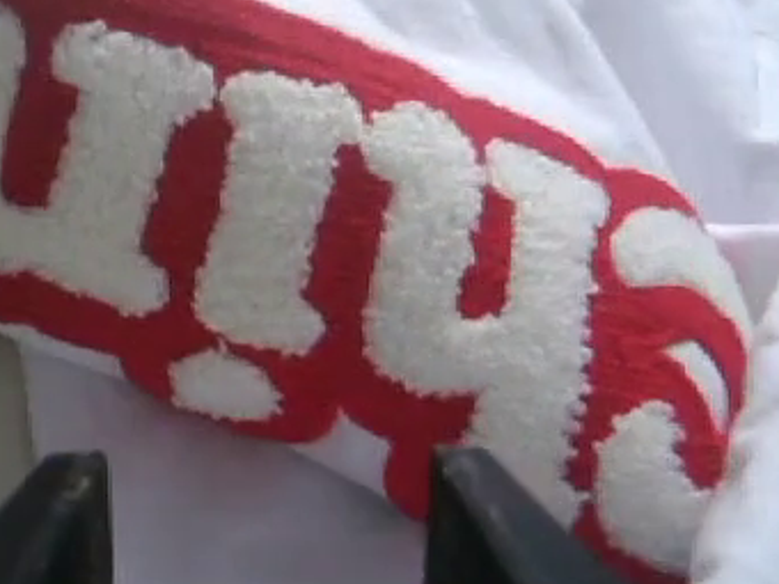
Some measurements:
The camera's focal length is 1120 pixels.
**Question:** For a straight-on approach to the red strip at column 221, row 193, what lateral and vertical repositioning does the gripper need first?
**Answer:** Left 0.008 meters, up 0.013 meters.

**Question:** how much further forward from the fingertips to the red strip at column 221, row 193
**Answer:** 0.074 meters.

